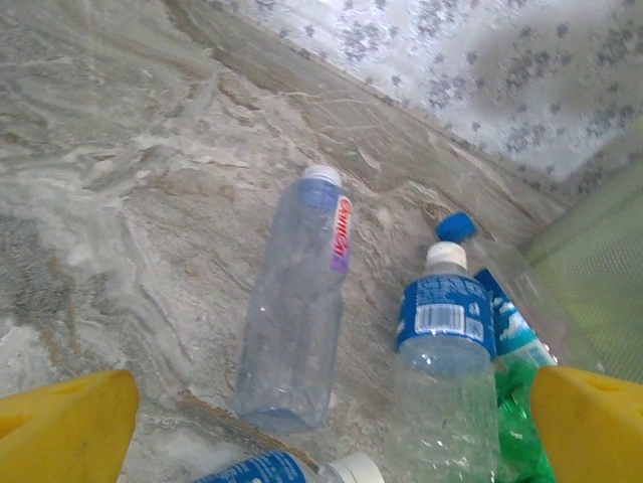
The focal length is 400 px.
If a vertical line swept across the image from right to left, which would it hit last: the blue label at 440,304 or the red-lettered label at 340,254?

the red-lettered label

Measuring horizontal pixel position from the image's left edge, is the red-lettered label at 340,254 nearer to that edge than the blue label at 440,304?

yes

